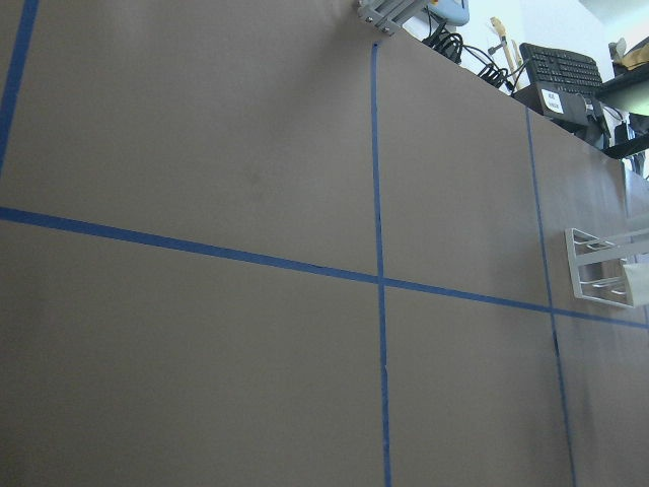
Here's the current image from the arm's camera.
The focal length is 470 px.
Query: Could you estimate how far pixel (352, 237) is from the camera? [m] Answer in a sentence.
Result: The z-distance from the camera to pixel (352, 237) is 0.566 metres.
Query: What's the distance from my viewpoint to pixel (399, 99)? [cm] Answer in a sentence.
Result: Pixel (399, 99) lies at roughly 67.8 centimetres from the camera.
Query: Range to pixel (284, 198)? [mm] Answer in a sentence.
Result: The range from the camera to pixel (284, 198) is 519 millimetres.
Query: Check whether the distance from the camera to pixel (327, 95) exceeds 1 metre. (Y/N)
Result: N.
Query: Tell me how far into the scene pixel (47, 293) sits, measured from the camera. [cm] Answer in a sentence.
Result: The depth of pixel (47, 293) is 36.4 centimetres.
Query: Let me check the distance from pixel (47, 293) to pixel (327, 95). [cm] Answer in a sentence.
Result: Measured in 3D, the distance from pixel (47, 293) to pixel (327, 95) is 38.8 centimetres.
